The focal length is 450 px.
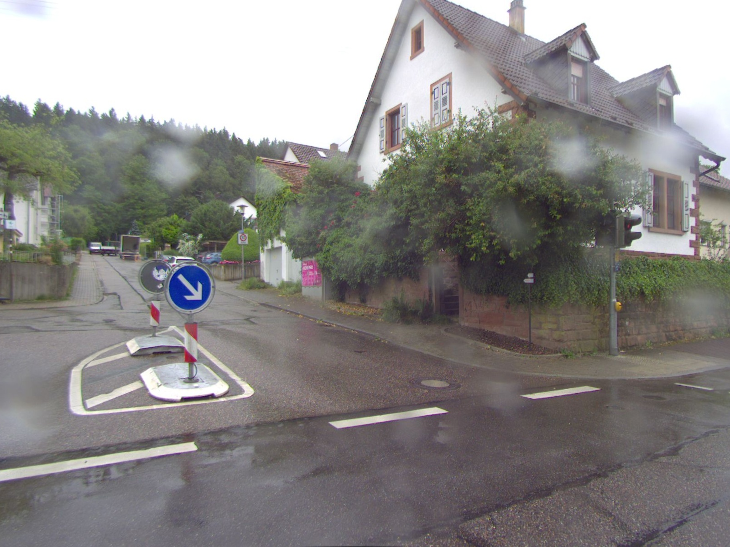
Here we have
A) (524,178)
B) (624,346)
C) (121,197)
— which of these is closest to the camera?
(121,197)

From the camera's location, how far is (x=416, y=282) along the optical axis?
13.4 meters

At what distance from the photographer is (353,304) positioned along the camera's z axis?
51.1ft

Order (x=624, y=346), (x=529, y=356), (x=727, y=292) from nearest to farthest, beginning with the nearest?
(x=529, y=356)
(x=624, y=346)
(x=727, y=292)

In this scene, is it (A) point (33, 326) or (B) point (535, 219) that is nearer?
(B) point (535, 219)

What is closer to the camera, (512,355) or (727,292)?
(512,355)

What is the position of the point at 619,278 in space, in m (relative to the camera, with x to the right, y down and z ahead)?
(6.18, 0.12, 10.97)

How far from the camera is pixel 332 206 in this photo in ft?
58.4

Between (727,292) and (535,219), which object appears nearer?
(535,219)

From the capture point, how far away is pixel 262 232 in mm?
25226

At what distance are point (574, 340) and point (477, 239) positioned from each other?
3311 mm

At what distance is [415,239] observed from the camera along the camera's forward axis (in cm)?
1030

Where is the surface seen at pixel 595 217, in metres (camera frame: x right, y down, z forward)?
(5.03, -1.17, 9.89)

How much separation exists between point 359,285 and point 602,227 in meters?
8.46

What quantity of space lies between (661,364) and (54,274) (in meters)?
19.5

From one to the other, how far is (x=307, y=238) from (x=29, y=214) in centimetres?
4555

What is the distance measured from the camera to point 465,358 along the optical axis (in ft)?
29.0

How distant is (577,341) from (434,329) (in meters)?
3.26

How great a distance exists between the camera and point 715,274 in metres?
13.8

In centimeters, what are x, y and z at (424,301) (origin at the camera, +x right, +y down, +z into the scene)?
(173, 78, 1302)

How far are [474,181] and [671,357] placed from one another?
214 inches

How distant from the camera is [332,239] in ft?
53.3

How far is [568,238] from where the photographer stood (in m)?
9.82
